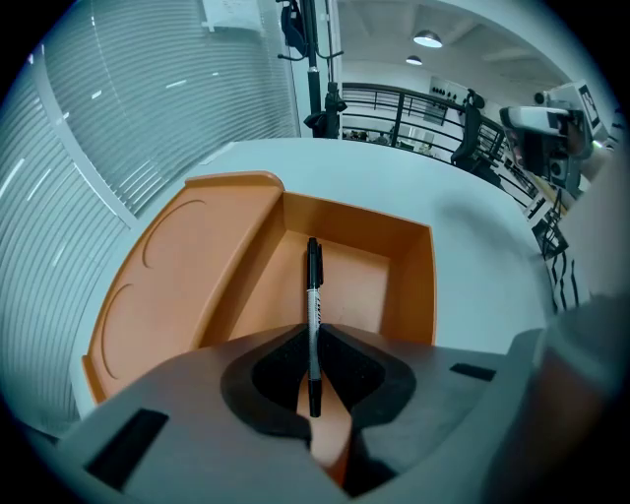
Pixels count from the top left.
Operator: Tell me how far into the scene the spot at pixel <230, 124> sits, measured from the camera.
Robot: The camera is 46.4 centimetres from the spot at pixel <230, 124>.
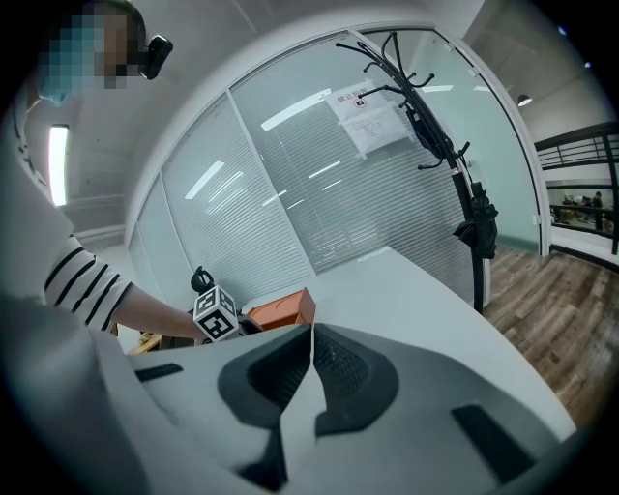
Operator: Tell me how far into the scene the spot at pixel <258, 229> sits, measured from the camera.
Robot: The camera is 91.0 centimetres from the spot at pixel <258, 229>.
